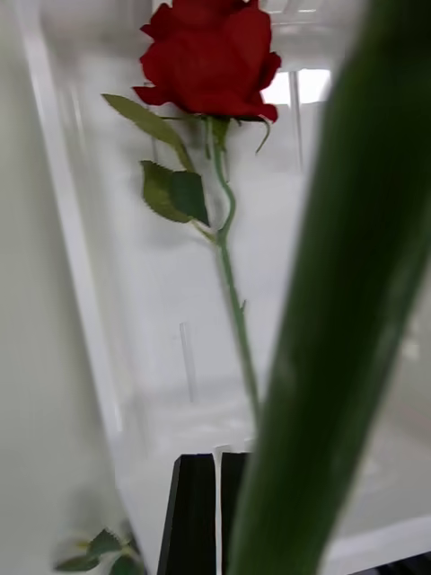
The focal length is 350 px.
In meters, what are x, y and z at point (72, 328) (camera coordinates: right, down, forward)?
(-0.109, 0.031, 0.277)

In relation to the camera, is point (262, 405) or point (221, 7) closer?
point (221, 7)

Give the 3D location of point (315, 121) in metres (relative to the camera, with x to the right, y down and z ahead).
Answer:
(0.080, -0.128, 0.269)

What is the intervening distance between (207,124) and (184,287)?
0.389 feet

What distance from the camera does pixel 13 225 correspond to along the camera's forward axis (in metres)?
0.257

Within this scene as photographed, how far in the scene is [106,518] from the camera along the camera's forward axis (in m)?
0.314

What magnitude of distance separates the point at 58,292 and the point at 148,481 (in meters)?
0.182

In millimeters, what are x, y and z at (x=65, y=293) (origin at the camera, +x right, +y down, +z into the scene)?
(-112, 4, 271)

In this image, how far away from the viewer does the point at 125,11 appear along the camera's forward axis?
213mm

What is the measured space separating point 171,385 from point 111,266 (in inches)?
4.29

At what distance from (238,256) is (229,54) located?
0.135 meters

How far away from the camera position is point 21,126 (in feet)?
0.804

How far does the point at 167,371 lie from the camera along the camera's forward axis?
0.950 ft

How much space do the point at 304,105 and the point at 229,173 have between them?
7.8 centimetres

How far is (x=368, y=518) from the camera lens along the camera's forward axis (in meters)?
0.358

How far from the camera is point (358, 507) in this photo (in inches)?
13.89

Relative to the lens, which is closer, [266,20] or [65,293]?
[266,20]

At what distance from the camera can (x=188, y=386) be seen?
29.5 cm

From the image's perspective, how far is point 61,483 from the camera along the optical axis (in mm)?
301

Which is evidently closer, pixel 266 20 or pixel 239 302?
pixel 266 20

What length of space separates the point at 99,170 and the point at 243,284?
13.8 centimetres
